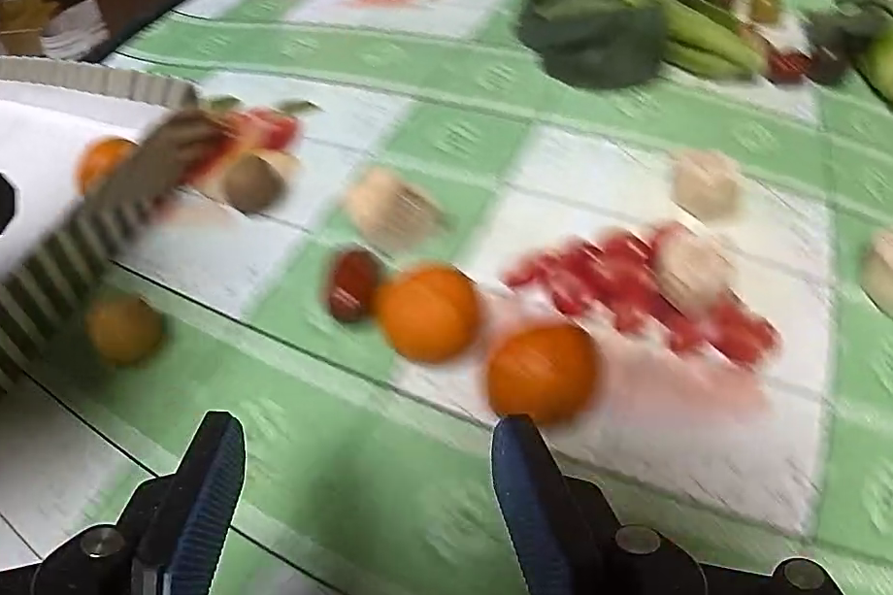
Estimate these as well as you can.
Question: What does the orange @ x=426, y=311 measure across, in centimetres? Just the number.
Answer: 2.9

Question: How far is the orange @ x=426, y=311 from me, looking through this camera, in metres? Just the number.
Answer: 0.167

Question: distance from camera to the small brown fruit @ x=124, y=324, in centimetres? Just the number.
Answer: 19.1

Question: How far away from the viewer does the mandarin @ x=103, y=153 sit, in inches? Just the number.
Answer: 9.2

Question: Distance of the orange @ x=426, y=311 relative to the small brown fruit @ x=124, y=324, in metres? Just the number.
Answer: 0.102

